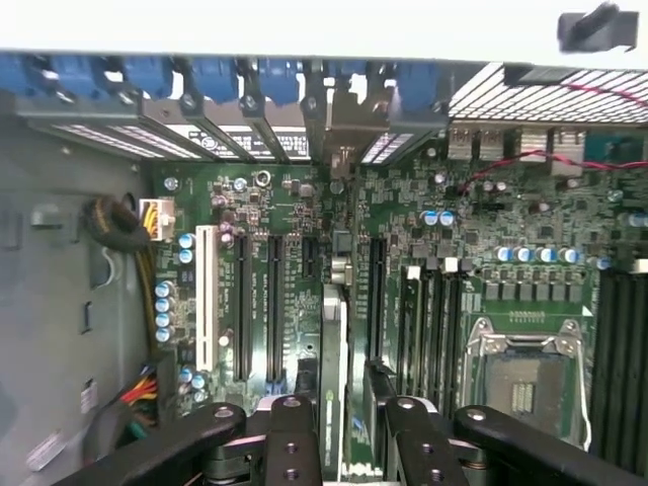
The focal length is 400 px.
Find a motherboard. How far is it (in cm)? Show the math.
Pixel: (447, 265)
Edge pixels: (157, 333), (598, 282)
Apparent size = √((598 - 157)² + (333 - 282)²) = 444 px
True size ≈ 27.3 cm
Depth = focal length · true size / apparent size = 400 · 27.3 / 444 = 24.6 cm
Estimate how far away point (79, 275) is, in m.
0.181
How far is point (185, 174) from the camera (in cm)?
24.0
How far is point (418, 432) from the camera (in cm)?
8.8
